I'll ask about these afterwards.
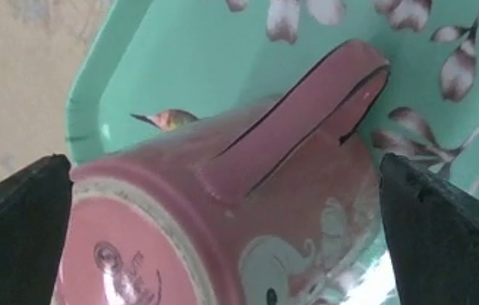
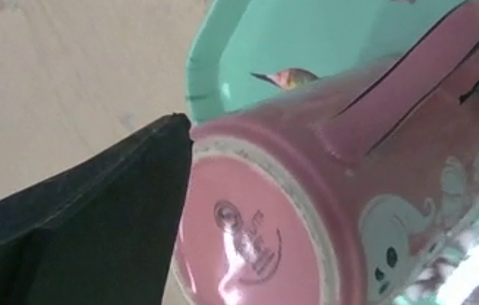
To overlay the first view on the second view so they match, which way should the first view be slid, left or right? Right.
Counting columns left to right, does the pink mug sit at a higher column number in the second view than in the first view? Yes.
